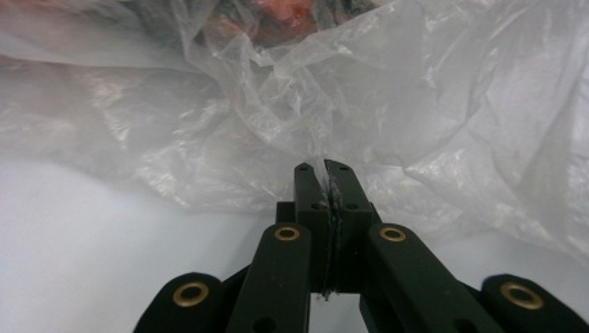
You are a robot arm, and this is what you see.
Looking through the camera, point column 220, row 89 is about 16 centimeters away.
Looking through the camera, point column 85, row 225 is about 13 centimeters away.
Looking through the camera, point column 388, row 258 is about 6 centimeters away.
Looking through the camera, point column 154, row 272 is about 12 centimeters away.
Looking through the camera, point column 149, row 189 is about 12 centimeters away.
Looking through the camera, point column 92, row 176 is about 14 centimeters away.
